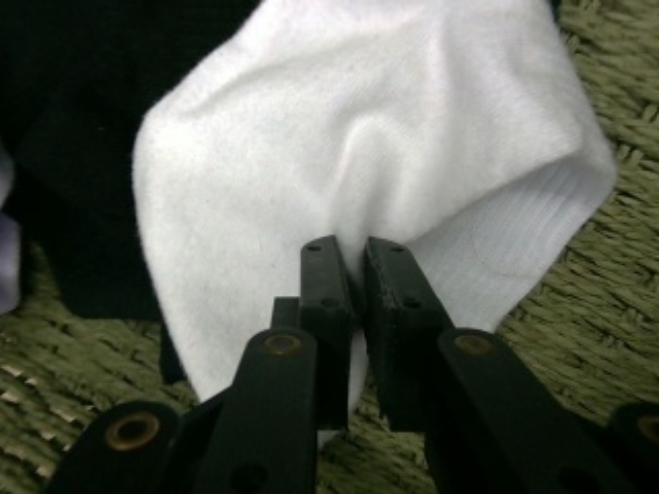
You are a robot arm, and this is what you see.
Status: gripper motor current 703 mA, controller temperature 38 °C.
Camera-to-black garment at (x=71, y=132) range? 12 cm
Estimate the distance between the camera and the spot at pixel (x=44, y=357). 16 cm
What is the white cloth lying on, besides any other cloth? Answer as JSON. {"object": "white cloth", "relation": "on", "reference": "woven surface"}
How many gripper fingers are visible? Two fingers
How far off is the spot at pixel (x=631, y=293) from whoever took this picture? 13 cm
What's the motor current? The gripper motor current is 703 mA.
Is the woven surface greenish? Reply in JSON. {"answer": true}
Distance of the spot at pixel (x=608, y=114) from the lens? 12 cm
